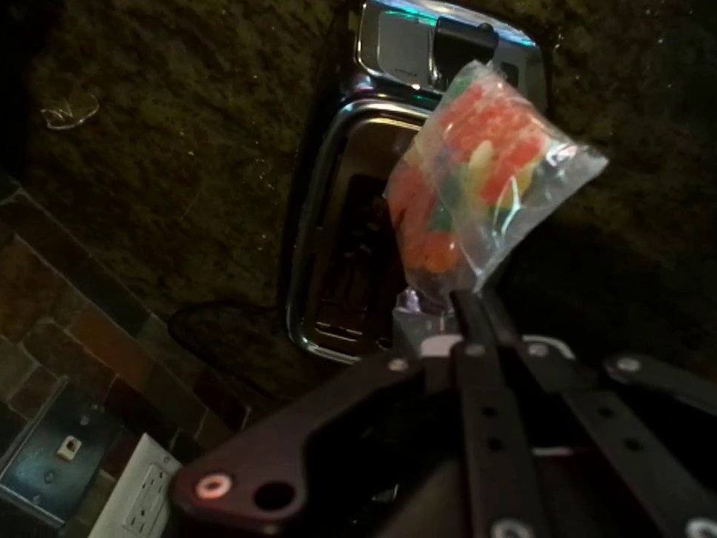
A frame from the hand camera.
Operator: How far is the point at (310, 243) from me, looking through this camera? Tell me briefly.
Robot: The point at (310, 243) sits 359 millimeters from the camera.
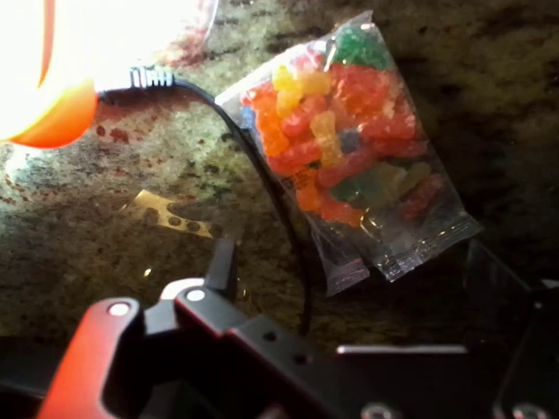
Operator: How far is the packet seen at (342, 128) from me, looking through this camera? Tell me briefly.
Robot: The packet seen at (342, 128) sits 214 millimeters from the camera.
